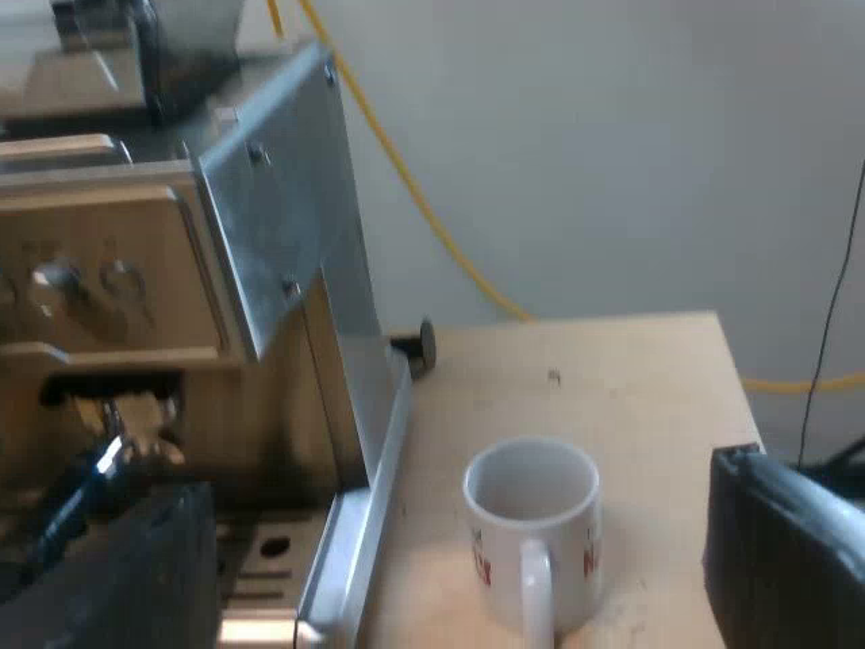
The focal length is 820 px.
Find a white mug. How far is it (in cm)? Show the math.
Location: (533, 487)
Edge pixels: (473, 545), (601, 541)
Size in pixels = sqrt((601 - 473)**2 + (545 - 541)**2) = 128 px
Real size ~ 7.5 cm
Distance from the camera = focal length * real size / size in pixels = 820 * 7.5 / 128 = 48.0 cm
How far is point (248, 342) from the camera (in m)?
0.382
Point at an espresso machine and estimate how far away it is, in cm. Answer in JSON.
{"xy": [193, 341], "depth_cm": 37.9}
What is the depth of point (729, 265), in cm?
127.9
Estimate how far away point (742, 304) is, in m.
1.305
